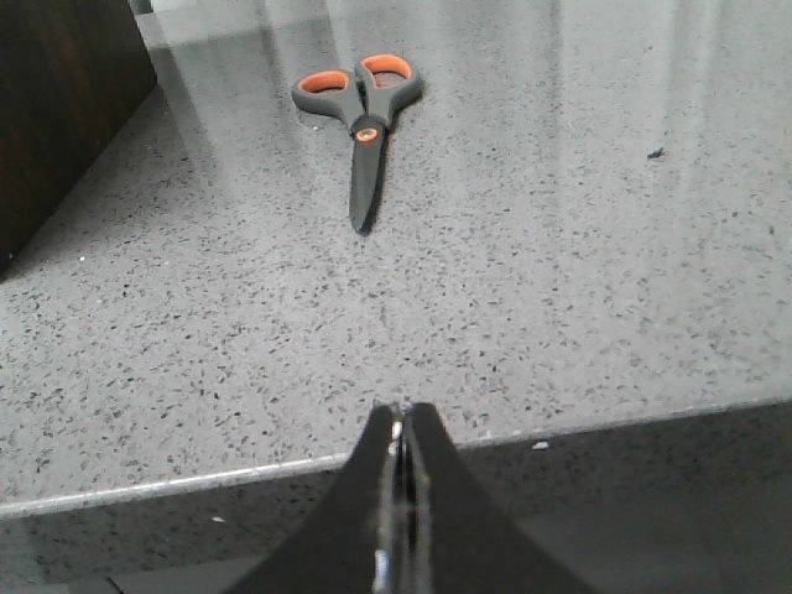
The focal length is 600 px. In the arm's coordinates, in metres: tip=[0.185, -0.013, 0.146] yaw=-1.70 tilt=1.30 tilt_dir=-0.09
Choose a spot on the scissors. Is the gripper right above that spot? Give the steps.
Scissors: pixel (361, 110)
Going straight down, the gripper lands at: (435, 561)
Gap right in the picture: about -0.021 m
Gap up in the picture: about 0.257 m
Picture right, in the arm's axes = (cos(yaw), sin(yaw)) = (cos(-1.70), sin(-1.70)) = (-0.129, -0.992)
Picture up, in the arm's axes = (-sin(yaw), cos(yaw)) = (0.992, -0.129)
Move = gap right * picture right + gap up * picture up = -0.021 * (-0.129, -0.992) + 0.257 * (0.992, -0.129) = (0.258, -0.012) m
New position = tip + move = (0.185, -0.013) + (0.258, -0.012) = (0.443, -0.025) m
Distance to move = sqrt(0.258^2 + (-0.012)^2) = 0.258 m
Lined up (within 0.02 m)? 0.258 >= 0.02, so no
